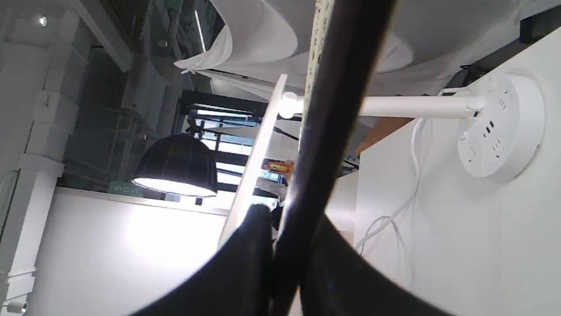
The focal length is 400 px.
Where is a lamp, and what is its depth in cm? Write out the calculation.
Pixel: (176, 169)
Opposite edges: (142, 158), (216, 170)
Apparent size = sqrt((216 - 142)^2 + (170 - 158)^2) = 75 px
True size: about 66.7 cm
Distance = focal length * true size / apparent size = 400 * 66.7 / 75 = 355.7 cm
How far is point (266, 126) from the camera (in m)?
0.454
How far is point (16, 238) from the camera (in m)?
3.529
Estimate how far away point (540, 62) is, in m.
0.500
